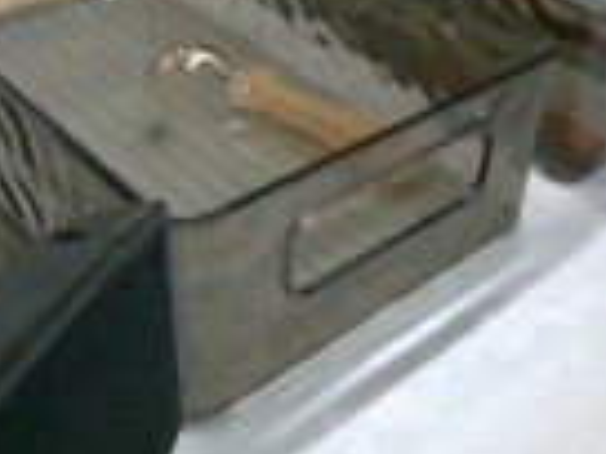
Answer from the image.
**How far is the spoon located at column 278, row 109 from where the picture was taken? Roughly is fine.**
0.40 meters

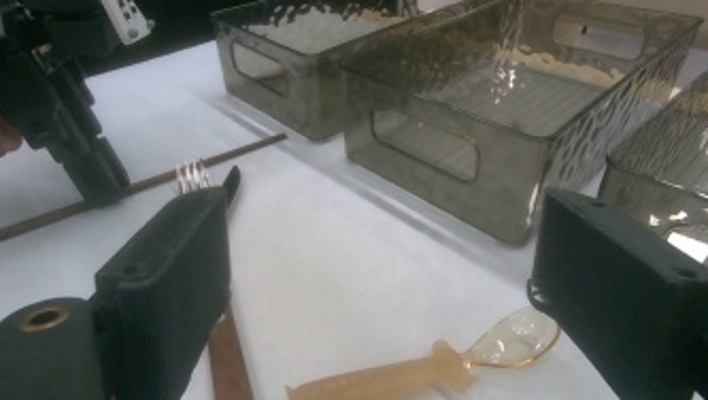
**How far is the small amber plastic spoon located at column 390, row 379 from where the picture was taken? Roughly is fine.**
0.20 meters

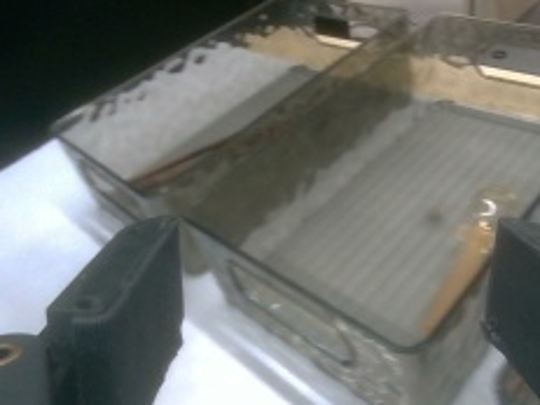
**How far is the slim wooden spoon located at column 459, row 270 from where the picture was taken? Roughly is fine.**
0.30 meters

